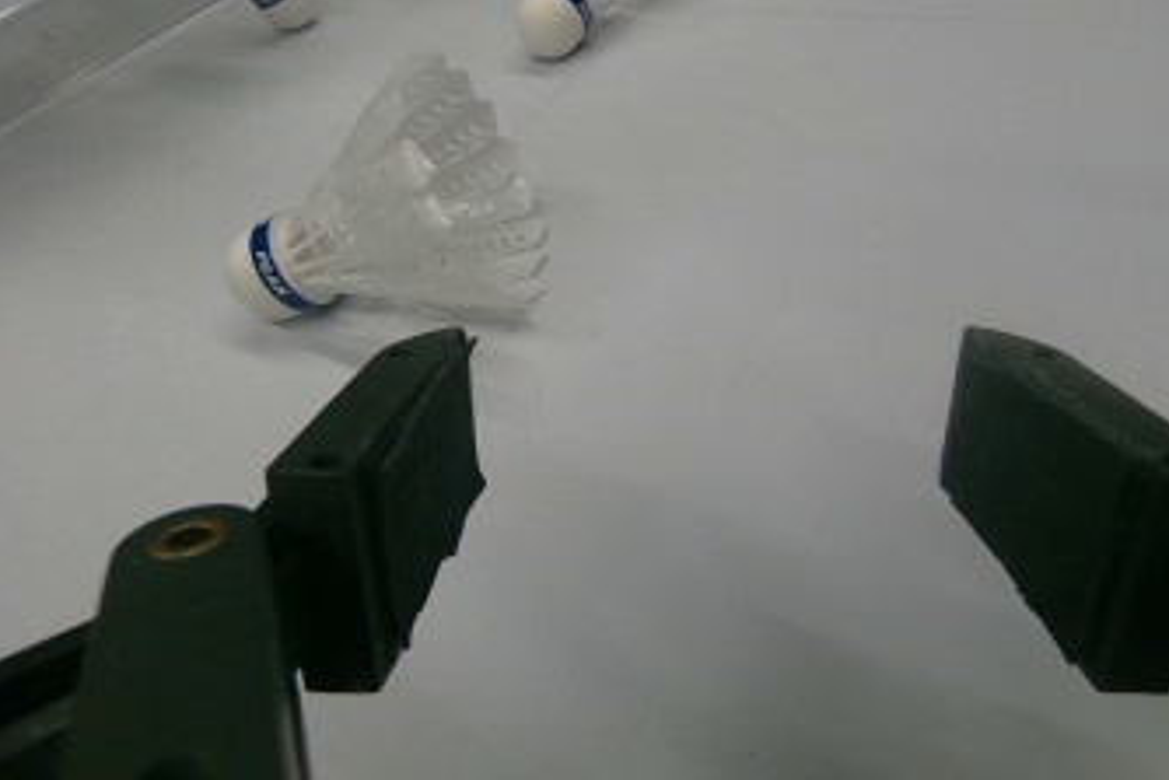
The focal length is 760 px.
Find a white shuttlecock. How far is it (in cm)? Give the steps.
Pixel: (418, 229)
Opposite edges: (333, 168), (482, 310)
Span in pixels = √((482 − 333)² + (310 − 168)²) = 206 px
True span ≈ 4.7 cm
Distance from the camera = focal length × true span ÷ span in pixels = 760 × 4.7 ÷ 206 = 17.3 cm
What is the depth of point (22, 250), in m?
0.256
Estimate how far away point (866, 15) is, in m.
0.278
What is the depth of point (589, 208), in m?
0.220
